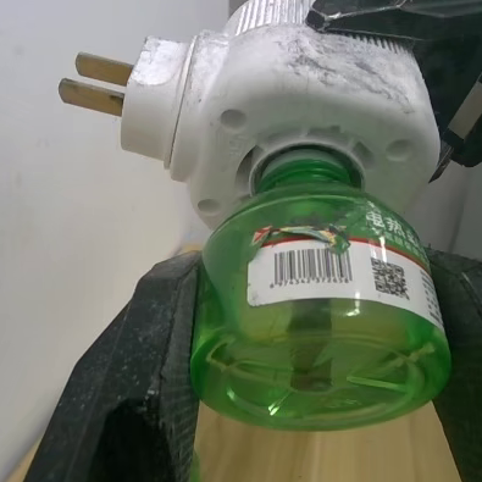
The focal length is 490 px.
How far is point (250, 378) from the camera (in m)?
0.074
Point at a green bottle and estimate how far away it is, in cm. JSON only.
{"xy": [321, 333], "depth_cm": 6.2}
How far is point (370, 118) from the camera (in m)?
0.093
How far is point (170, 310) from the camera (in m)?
0.070
